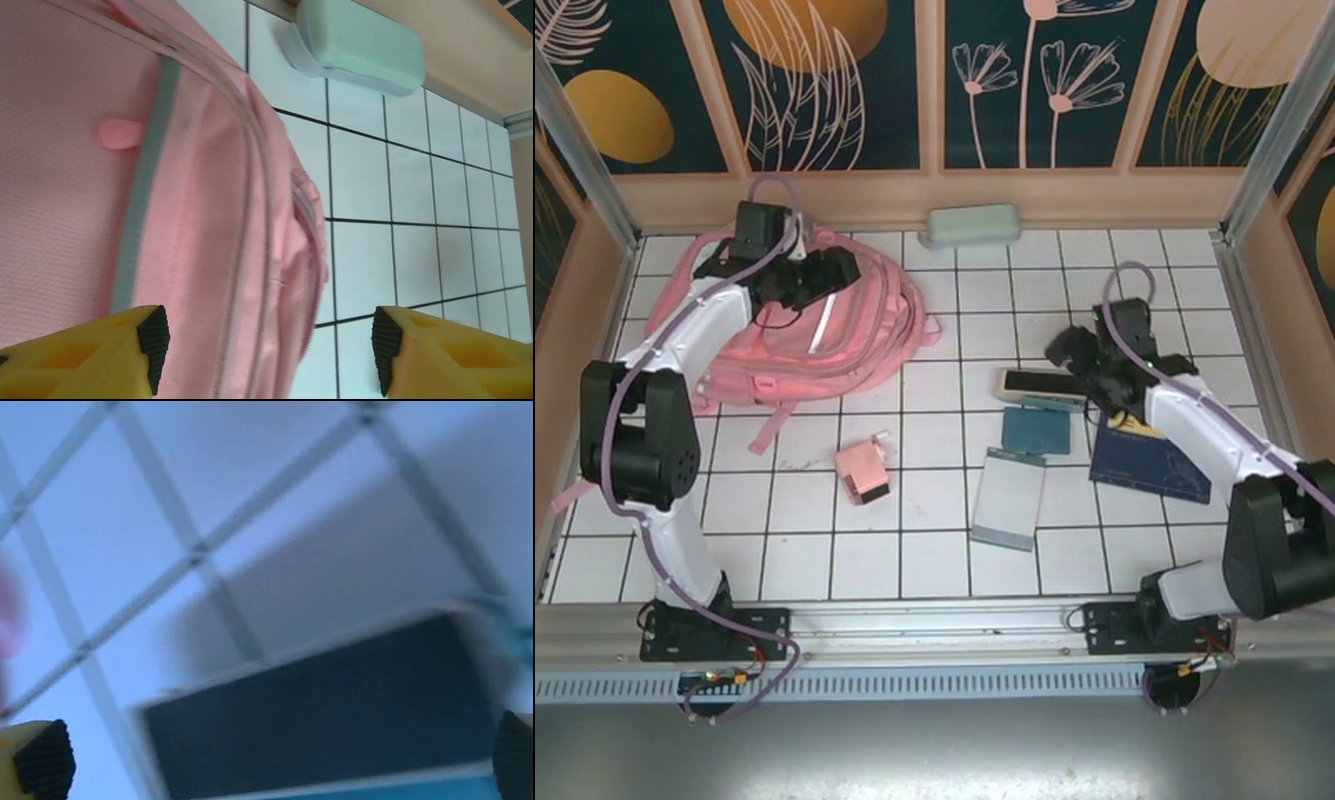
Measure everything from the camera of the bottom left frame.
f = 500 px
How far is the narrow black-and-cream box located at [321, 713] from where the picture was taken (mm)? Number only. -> 141
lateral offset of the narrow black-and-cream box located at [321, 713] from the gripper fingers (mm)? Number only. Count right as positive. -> 12
